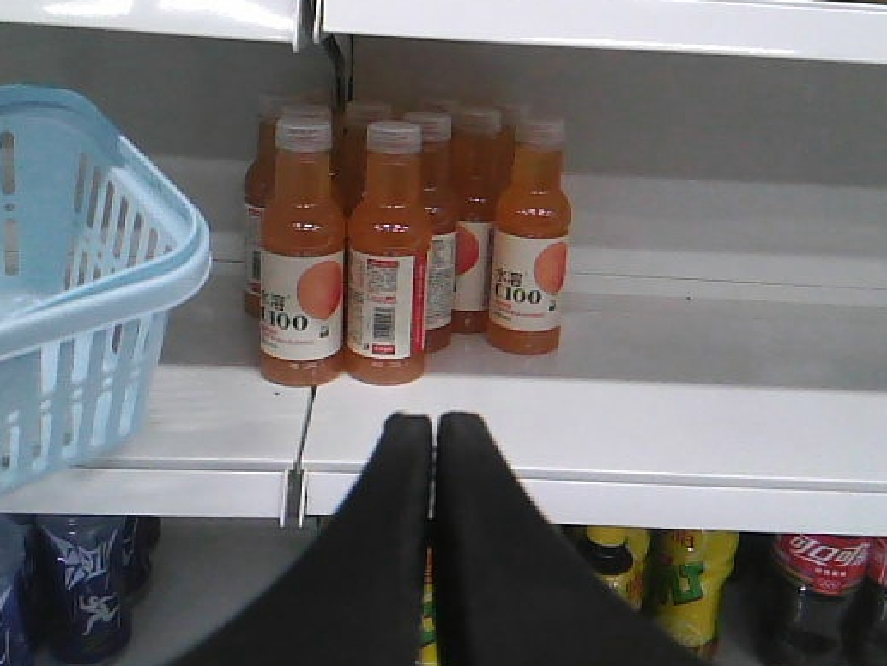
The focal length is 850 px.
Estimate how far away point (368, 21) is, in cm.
44.6
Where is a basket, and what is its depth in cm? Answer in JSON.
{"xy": [47, 248], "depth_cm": 59.5}
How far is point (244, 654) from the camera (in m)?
0.06
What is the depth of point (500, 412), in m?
0.63
